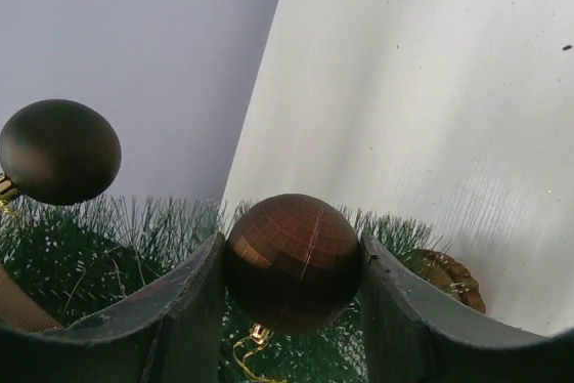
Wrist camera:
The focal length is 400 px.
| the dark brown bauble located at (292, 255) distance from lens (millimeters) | 120 |
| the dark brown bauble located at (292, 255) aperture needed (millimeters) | 44 |
